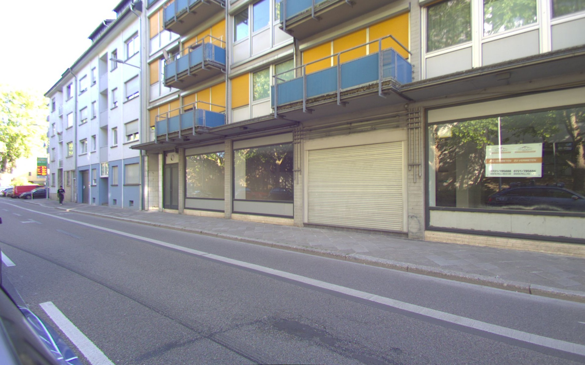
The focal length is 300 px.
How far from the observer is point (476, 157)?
536 inches

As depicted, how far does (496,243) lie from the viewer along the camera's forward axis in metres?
6.81

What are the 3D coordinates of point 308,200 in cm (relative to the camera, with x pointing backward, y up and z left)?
(-1034, -63, -68)

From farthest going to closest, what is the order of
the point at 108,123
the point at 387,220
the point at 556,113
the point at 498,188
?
1. the point at 108,123
2. the point at 498,188
3. the point at 387,220
4. the point at 556,113

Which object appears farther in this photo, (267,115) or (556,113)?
(267,115)

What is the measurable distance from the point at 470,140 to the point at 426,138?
5.23m

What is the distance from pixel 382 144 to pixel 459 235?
3.00 metres

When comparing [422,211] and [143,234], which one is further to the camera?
[143,234]

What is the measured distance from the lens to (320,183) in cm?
1005

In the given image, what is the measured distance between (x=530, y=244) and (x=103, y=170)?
2628cm

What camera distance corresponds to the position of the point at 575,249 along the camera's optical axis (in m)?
5.95

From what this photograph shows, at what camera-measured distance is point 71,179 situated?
3041 centimetres

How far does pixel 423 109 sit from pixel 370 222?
3314 millimetres

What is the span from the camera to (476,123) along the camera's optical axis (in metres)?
7.71

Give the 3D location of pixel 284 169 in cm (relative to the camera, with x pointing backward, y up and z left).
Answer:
(-2164, 82, 26)

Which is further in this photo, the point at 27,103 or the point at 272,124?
the point at 27,103

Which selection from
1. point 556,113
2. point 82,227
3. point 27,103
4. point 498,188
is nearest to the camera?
point 556,113

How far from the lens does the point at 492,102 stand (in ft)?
22.5

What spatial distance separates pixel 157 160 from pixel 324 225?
13237 mm

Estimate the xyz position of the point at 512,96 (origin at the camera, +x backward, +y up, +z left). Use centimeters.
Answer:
(-663, 181, -489)

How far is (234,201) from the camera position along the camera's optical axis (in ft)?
42.7

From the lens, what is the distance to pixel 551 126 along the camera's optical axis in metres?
8.19

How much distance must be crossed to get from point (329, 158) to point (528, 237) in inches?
212
